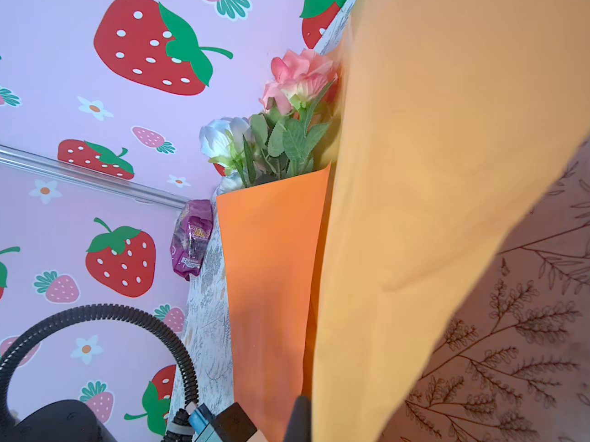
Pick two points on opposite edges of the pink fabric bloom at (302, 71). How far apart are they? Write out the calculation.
Real span ≈ 6.3 cm
Edges: (292, 109), (309, 49)
Span in pixels = √((309 - 292)² + (109 - 49)²) = 62 px
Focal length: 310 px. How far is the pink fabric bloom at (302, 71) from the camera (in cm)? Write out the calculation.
Depth = focal length × real span / span in pixels = 310 × 6.3 / 62 = 31.5 cm
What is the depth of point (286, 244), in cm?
30.3
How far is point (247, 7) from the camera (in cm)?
41.5
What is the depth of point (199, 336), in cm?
64.8
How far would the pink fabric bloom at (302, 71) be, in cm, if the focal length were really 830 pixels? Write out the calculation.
Depth = focal length × real span / span in pixels = 830 × 6.3 / 62 = 84.3 cm
